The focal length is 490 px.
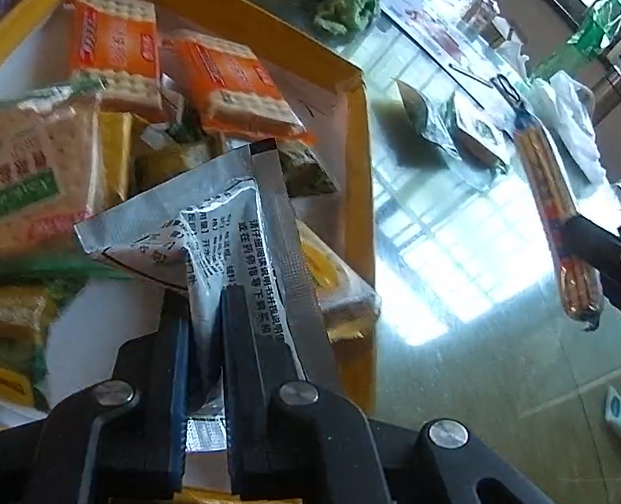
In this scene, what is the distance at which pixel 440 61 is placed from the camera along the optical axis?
59.7cm

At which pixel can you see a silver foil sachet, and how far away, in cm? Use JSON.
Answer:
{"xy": [211, 239], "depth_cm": 12.5}

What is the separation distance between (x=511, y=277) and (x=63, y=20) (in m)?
0.456

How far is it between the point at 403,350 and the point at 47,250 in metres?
0.253

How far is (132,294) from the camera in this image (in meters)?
0.211

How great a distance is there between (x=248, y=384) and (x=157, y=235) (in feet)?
0.156

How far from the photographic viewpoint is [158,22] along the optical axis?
30.1cm

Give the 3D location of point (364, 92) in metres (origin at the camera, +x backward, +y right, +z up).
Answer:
(-0.340, 0.042, 0.114)

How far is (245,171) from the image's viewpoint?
14.5 cm

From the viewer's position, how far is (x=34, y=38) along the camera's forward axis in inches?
9.02

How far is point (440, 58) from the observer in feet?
1.975

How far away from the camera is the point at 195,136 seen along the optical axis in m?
0.236

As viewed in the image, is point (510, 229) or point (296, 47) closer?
point (296, 47)

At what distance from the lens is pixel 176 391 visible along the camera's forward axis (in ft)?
0.265

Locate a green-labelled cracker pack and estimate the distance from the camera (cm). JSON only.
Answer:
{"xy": [22, 184], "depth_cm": 16.4}

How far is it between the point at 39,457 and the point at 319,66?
0.344 metres

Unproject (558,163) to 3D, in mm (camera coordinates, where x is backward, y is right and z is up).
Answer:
(-229, 132, 40)

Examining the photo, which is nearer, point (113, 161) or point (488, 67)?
point (113, 161)

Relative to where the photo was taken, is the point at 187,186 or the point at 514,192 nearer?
the point at 187,186
